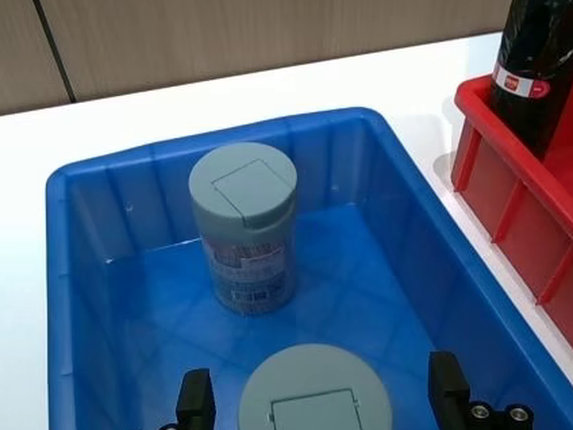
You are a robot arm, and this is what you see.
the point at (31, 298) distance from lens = 30 centimeters
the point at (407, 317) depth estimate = 28 centimeters
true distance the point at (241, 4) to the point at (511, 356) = 33 centimeters
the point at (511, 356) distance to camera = 20 centimeters
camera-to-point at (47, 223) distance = 24 centimeters
